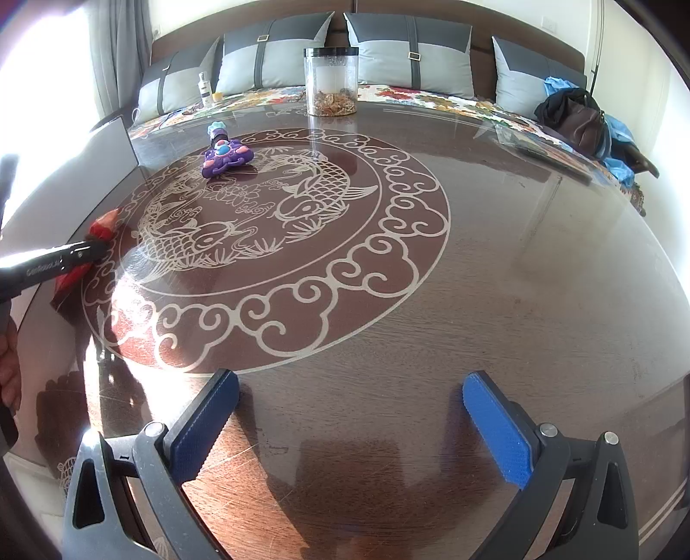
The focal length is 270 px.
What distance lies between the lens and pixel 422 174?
220mm

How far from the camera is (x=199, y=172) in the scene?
0.783 ft

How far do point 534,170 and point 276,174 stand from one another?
1.048ft

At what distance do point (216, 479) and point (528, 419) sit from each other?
124 millimetres

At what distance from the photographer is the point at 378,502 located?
0.269 feet

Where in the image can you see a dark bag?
[578,116]

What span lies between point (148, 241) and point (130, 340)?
96 millimetres

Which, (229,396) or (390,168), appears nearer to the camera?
(229,396)

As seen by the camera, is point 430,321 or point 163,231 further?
point 163,231

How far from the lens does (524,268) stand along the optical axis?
0.505 feet

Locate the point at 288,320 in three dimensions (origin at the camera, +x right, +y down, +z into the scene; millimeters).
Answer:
(-30, 12, 132)

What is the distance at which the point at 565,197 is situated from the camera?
22.6 centimetres

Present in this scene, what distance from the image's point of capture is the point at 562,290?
0.143 metres

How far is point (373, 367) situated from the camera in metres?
0.117

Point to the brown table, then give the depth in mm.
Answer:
[496, 267], 154 mm

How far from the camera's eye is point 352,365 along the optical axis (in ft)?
0.387

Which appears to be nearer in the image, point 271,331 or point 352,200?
point 271,331

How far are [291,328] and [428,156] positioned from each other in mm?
233

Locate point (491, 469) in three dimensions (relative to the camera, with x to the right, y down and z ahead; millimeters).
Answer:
(63, 77, 86)
